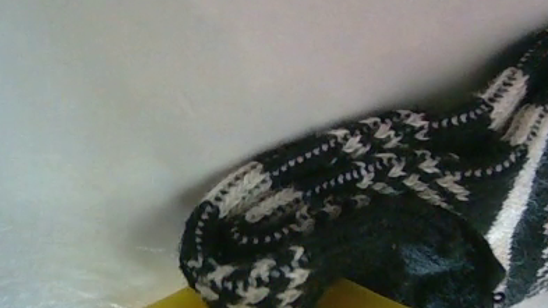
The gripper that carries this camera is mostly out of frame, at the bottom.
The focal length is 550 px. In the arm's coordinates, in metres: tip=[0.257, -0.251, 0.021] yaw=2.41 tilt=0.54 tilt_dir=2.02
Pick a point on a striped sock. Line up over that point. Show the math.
Striped sock: at (374, 198)
Spot straight below the gripper: (268, 297)
Gap right in the image ≈ 0.013 m
Gap up in the image ≈ 0.025 m
Image right, in the arm's axes = (cos(yaw), sin(yaw)) = (cos(2.41), sin(2.41)) = (-0.744, 0.668)
Image up, in the arm's axes = (-sin(yaw), cos(yaw)) = (-0.668, -0.744)
Move = gap right · image right + gap up · image up = 0.013 · (-0.744, 0.668) + 0.025 · (-0.668, -0.744) = (-0.026, -0.010) m
Target = tip + move = (0.257, -0.251) + (-0.026, -0.010) = (0.231, -0.261) m
Distance to move = √((-0.026)² + (-0.010)²) = 0.028 m
Lined up before moving (within 0.02 m)? 0.028 ≥ 0.02, so no
